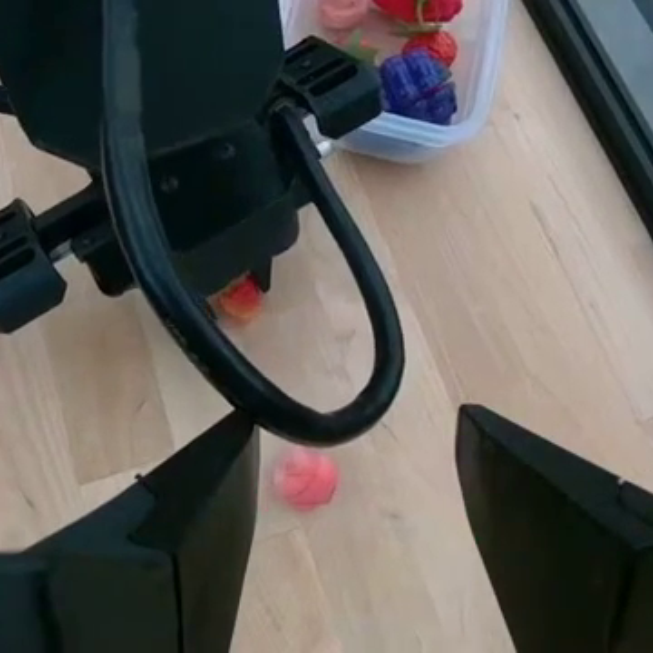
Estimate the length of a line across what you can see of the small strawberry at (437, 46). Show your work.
Real size ≈ 2.8 cm
Endpoints: (413, 38), (458, 53)
Apparent size = sqrt((458 - 413)^2 + (53 - 38)^2) = 47 px
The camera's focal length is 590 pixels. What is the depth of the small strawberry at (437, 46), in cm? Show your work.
Depth = focal length * real size / apparent size = 590 * 2.8 / 47 = 35.1 cm
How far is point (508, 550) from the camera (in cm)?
8.4
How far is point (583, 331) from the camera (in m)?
0.324
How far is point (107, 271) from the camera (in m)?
0.228
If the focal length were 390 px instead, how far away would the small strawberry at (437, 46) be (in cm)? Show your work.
Depth = focal length * real size / apparent size = 390 * 2.8 / 47 = 23.2 cm
